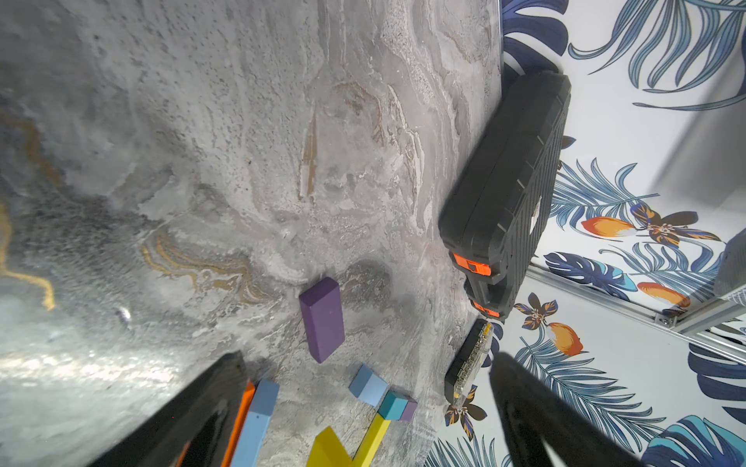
<question>how far ahead along the gripper direction is the small yellow block @ 377,432
(Unit: cm) Format: JSON</question>
<answer>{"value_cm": 13.1}</answer>
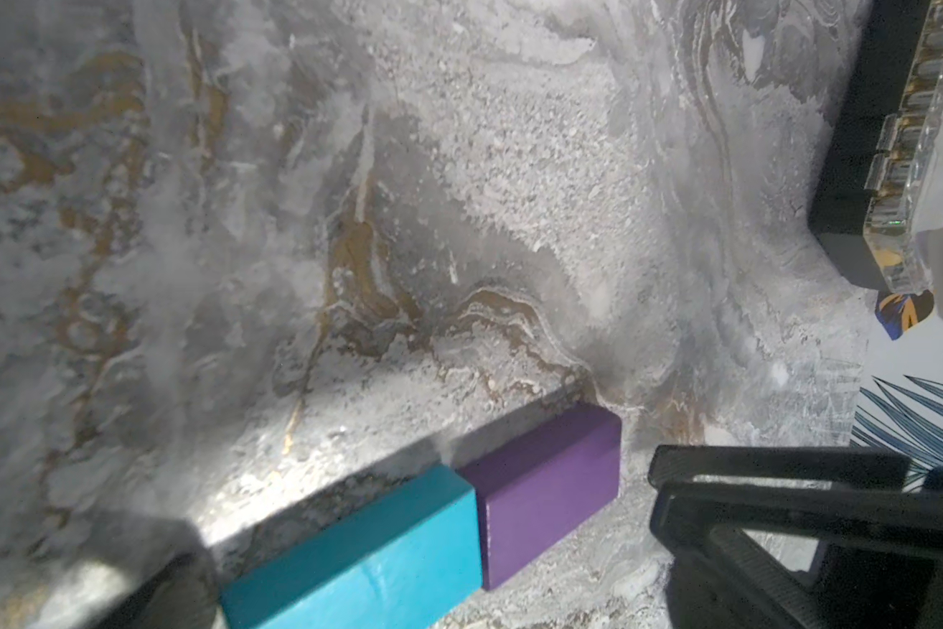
<question>how far ahead along the gripper direction is the purple block @ 544,481
(Unit: cm) Format: JSON</question>
<answer>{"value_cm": 3.9}</answer>
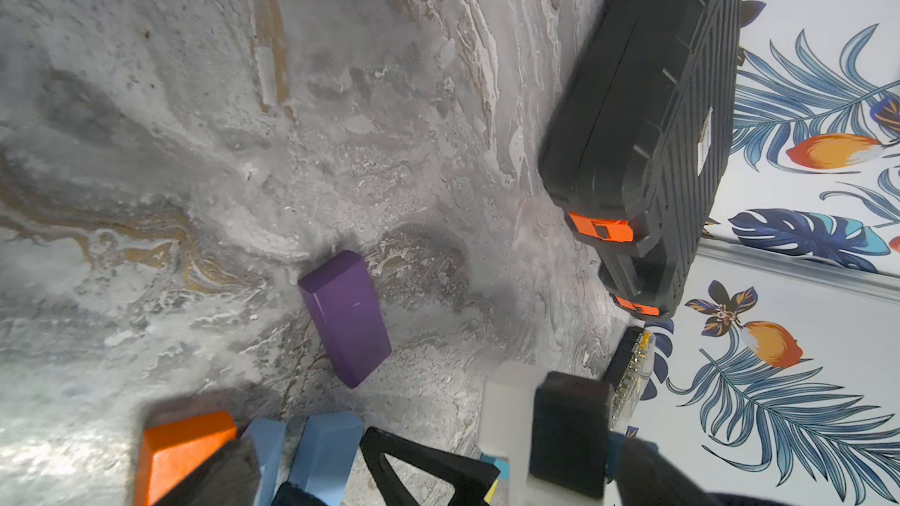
<question>how far ahead along the gripper direction is the purple block @ 336,287
(Unit: cm) Format: JSON</question>
<answer>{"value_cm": 8.3}</answer>
